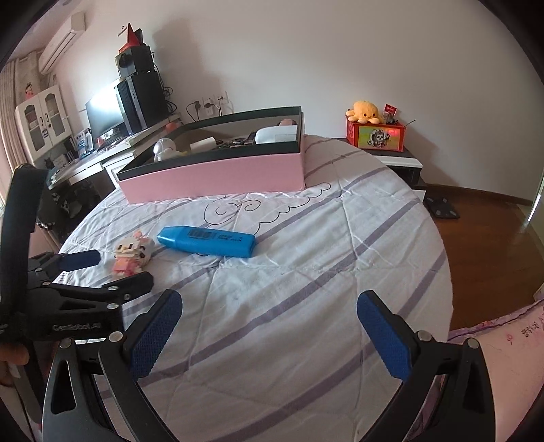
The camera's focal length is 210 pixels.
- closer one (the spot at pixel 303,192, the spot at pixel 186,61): the spot at pixel 303,192
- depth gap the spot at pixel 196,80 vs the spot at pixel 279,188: 802 mm
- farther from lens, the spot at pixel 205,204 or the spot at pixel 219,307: the spot at pixel 205,204
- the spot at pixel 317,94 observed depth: 1037 mm
